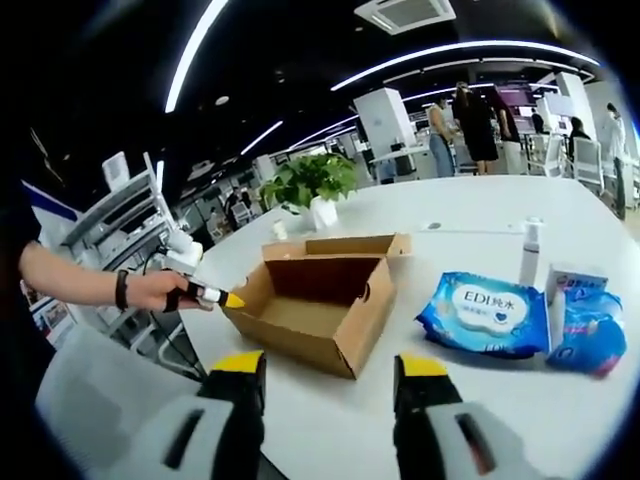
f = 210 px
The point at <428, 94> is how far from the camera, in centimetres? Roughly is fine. 426 centimetres
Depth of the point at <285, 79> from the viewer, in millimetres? 2443 millimetres
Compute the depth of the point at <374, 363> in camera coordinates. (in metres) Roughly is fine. 0.25 metres
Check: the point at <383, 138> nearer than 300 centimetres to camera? no
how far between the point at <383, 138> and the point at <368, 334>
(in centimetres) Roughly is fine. 569 centimetres
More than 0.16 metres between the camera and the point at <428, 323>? yes
